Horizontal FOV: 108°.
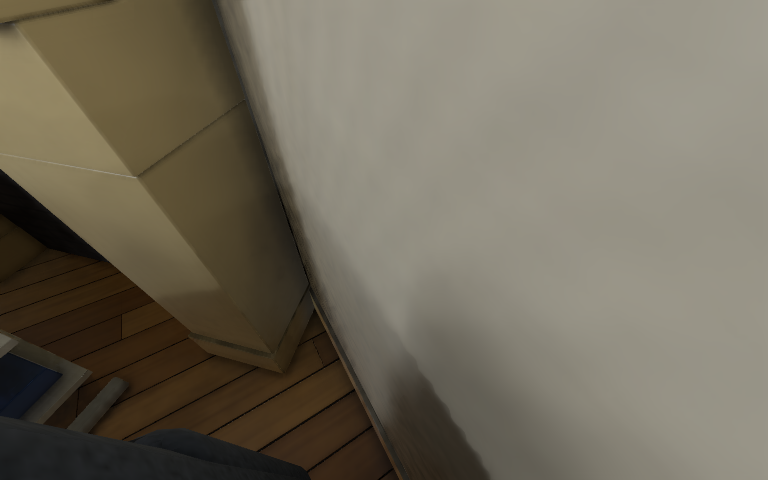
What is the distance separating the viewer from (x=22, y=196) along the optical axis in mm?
829

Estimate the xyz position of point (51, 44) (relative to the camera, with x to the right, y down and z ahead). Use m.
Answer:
(-0.271, -0.159, 0.230)

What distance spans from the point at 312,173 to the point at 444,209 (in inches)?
7.63

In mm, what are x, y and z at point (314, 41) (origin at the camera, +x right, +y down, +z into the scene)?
(-36, -104, 148)

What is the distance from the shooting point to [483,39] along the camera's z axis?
0.066 meters

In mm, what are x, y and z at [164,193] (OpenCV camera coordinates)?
(-272, -58, 350)

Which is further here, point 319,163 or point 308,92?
point 319,163

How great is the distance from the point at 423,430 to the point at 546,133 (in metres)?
0.309

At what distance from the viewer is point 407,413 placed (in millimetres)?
322

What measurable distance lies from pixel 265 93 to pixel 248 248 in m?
0.310

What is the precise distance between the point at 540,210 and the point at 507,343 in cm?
5.7

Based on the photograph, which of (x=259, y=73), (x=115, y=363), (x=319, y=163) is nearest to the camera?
(x=319, y=163)

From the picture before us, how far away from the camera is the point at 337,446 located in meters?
0.689

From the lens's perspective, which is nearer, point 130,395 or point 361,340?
point 361,340

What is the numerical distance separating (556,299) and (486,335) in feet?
0.144

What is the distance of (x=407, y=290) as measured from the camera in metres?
0.171

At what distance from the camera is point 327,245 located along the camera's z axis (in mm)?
349

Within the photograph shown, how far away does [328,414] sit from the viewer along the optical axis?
0.734m

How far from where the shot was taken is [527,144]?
6.6cm

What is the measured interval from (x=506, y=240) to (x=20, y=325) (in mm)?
1449

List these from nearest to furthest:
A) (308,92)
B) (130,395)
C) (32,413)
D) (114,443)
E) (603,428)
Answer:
1. (603,428)
2. (114,443)
3. (308,92)
4. (32,413)
5. (130,395)

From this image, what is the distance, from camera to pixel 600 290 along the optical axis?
0.213 ft

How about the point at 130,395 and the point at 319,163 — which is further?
the point at 130,395
